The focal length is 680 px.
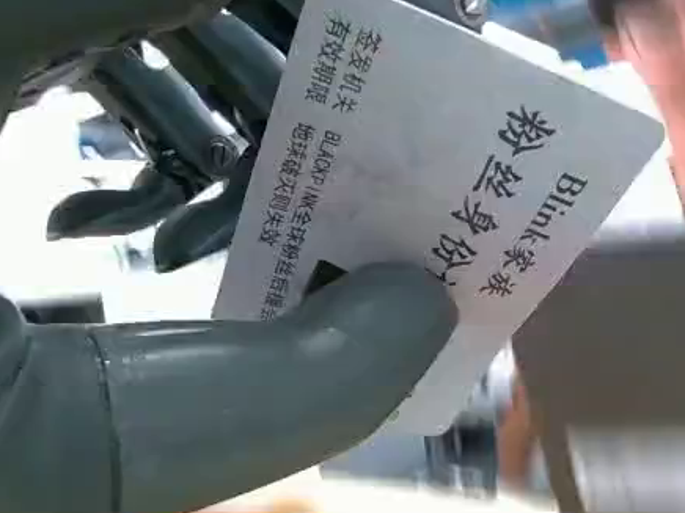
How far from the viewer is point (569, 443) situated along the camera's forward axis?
0.244 m

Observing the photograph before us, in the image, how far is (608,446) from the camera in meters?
0.234

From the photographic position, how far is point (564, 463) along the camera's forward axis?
0.247 m

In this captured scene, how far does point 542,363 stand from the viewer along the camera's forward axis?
243mm
